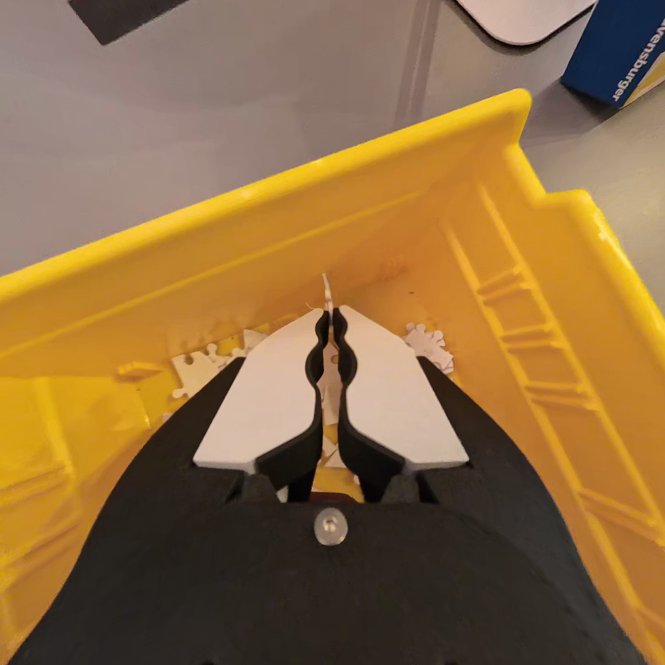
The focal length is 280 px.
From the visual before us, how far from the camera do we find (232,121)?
0.641 feet

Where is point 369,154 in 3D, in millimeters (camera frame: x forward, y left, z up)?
(78, -10, 49)

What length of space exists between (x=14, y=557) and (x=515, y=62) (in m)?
0.374

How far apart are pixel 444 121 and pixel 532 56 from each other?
0.220m

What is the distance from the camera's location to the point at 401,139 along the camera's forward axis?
78mm

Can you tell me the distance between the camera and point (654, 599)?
10.1 cm

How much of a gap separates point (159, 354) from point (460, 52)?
11.38 inches

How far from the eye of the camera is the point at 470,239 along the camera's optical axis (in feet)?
0.391

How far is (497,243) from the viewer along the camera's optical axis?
0.353 ft

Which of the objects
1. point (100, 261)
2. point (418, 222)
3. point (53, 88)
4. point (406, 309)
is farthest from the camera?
point (53, 88)

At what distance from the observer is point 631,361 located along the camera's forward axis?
0.265 ft

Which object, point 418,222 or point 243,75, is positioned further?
point 243,75

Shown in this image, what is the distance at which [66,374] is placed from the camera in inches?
4.95

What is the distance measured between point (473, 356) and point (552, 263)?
0.218 ft

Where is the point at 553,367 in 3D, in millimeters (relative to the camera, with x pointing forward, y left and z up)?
(105, -83, -13)

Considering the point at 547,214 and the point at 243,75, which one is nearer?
the point at 547,214

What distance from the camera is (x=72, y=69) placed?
7.87 inches
